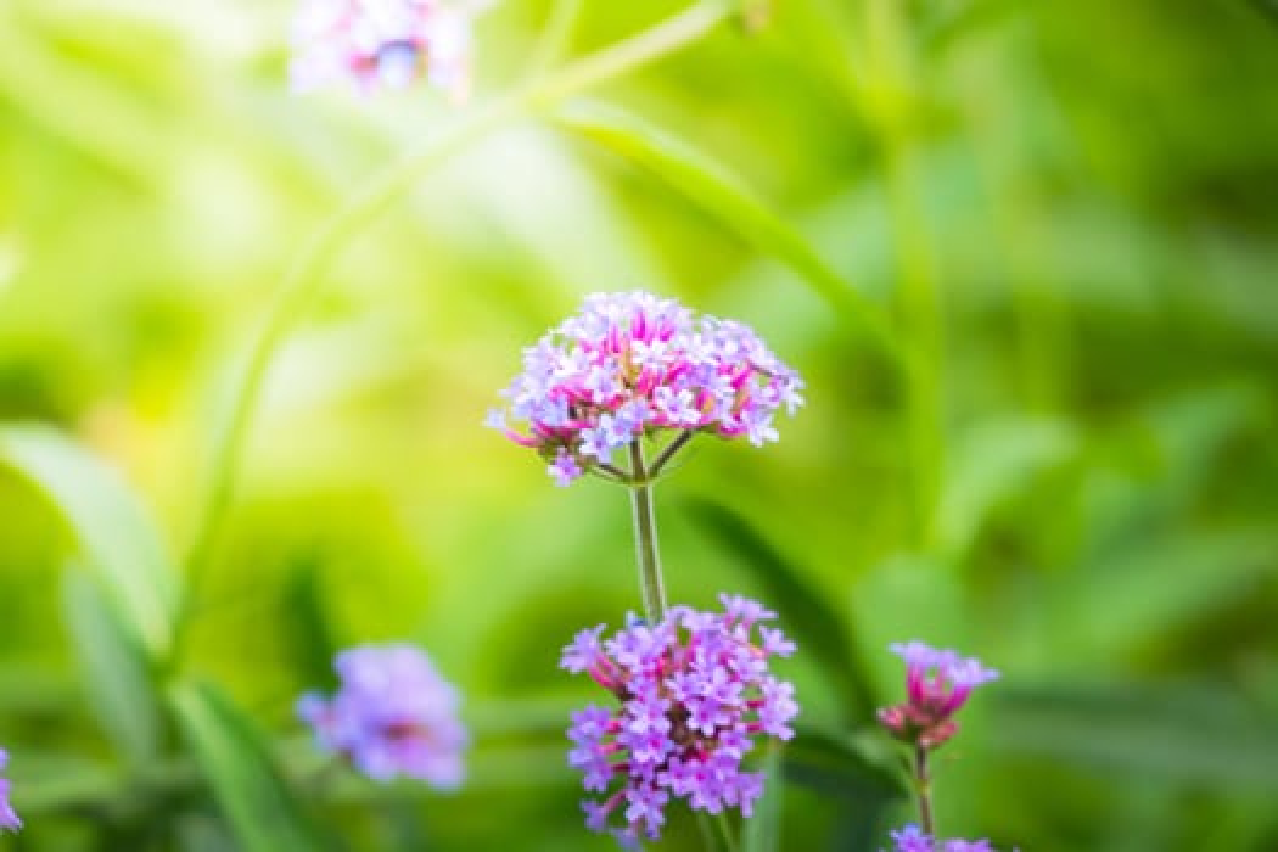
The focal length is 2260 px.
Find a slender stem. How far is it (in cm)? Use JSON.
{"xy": [646, 536], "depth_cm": 27.7}
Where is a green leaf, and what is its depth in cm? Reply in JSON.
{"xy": [726, 205], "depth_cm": 35.6}
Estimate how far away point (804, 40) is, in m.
0.42
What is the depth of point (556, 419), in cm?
27.4
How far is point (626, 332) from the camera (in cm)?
28.3
